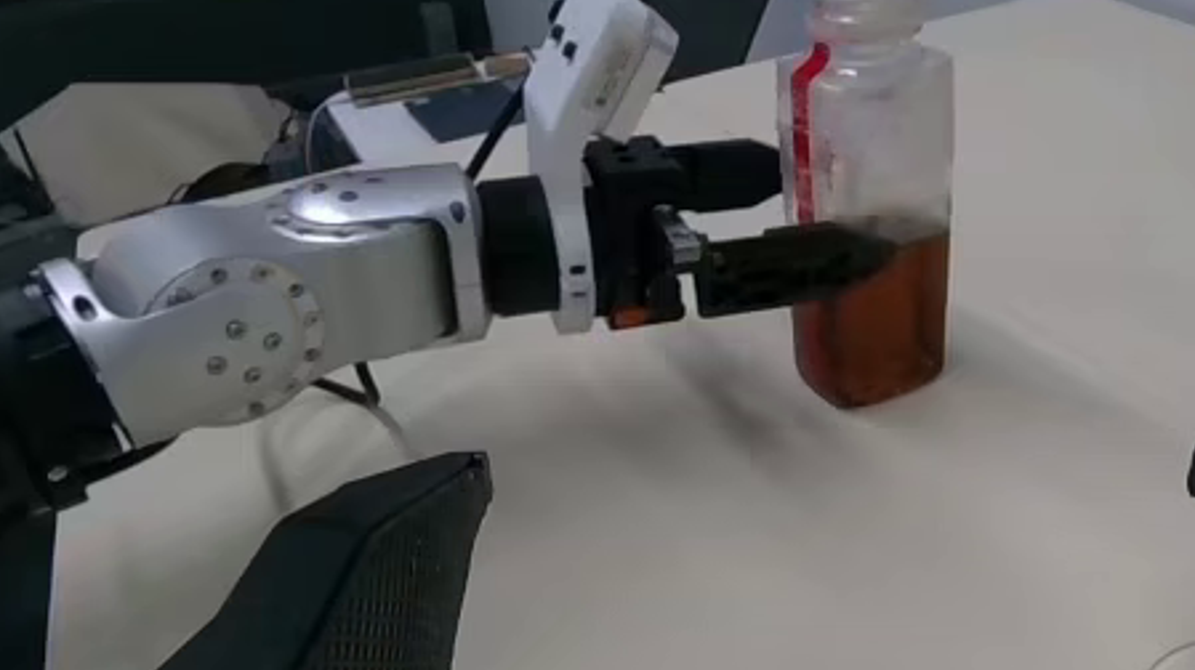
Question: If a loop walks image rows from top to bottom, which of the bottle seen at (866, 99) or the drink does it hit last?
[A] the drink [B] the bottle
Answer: [A]

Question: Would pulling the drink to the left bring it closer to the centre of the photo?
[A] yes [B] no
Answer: [A]

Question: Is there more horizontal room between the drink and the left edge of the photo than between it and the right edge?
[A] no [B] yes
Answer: [B]

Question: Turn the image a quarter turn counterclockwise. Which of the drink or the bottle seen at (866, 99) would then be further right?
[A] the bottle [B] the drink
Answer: [B]

